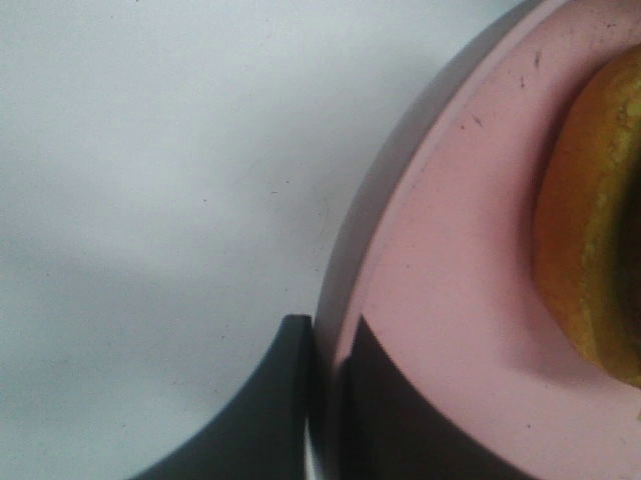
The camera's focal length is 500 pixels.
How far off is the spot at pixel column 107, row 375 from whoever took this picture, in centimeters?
21.3 cm
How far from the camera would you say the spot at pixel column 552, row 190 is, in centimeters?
12.4 cm
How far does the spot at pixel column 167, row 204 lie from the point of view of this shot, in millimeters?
200 mm
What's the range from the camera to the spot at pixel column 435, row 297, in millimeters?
119 mm
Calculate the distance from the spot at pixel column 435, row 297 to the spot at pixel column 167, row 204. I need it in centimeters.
12.2 cm
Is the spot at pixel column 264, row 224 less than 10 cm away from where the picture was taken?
no
